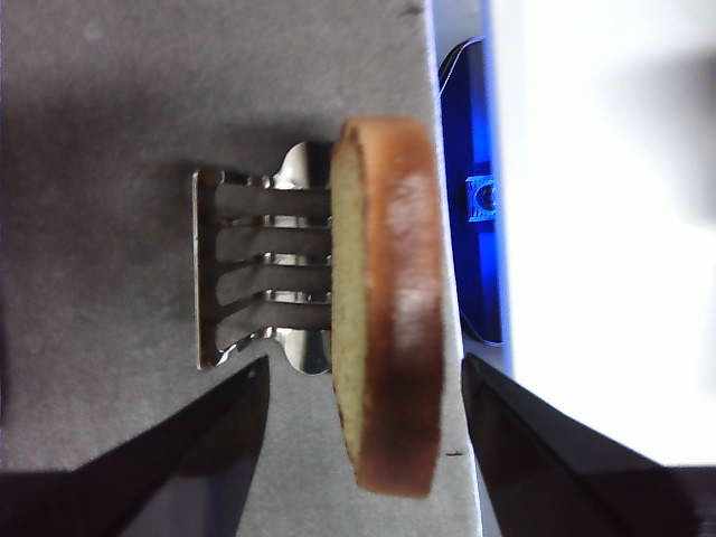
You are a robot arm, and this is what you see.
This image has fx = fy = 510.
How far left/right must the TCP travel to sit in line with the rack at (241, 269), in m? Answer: 0.057 to the left
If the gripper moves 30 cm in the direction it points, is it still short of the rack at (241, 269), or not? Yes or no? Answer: No
